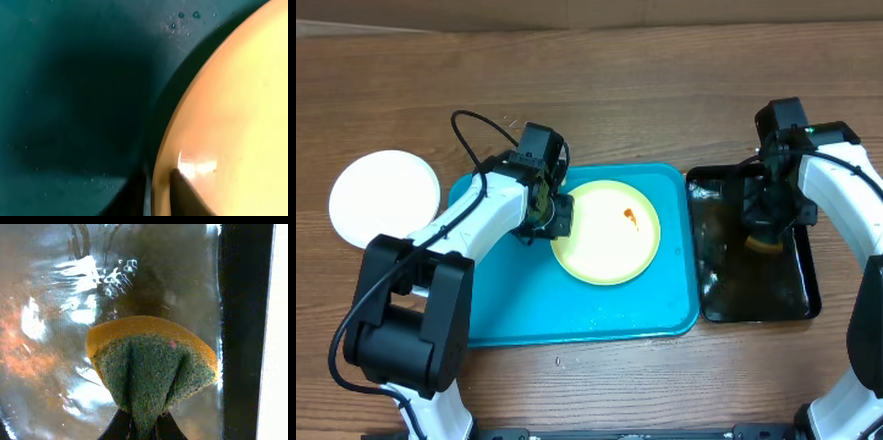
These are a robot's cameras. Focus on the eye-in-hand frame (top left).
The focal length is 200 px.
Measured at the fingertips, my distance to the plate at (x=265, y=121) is 6.3 cm.
